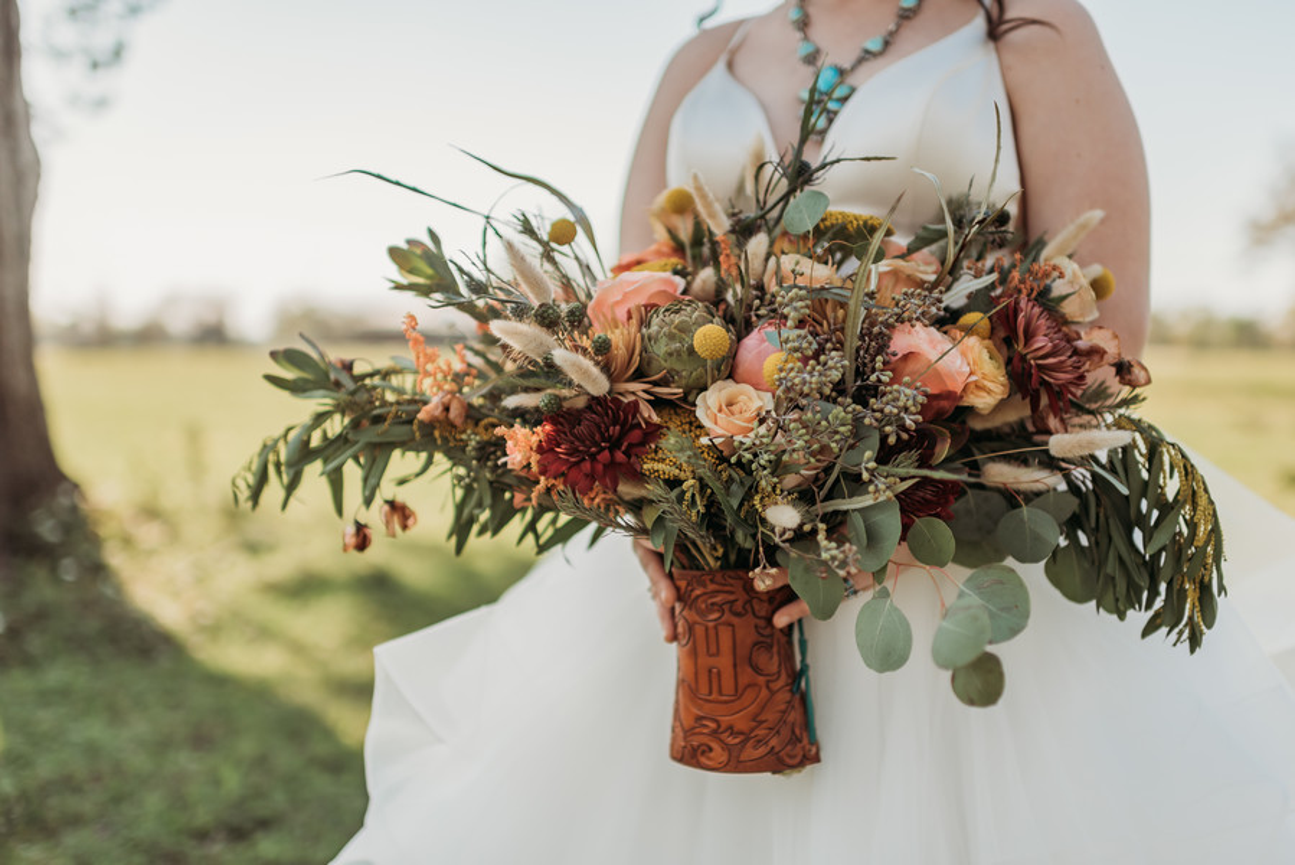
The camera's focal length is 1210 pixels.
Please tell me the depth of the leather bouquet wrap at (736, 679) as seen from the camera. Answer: 84.4 cm
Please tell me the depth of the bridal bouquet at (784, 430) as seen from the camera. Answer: 74.3 cm
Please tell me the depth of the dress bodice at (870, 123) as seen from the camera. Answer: 105.7 cm
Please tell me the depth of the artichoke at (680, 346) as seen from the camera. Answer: 77.8 cm
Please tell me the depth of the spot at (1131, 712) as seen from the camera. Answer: 87.1 cm
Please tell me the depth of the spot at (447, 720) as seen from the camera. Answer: 106.7 cm
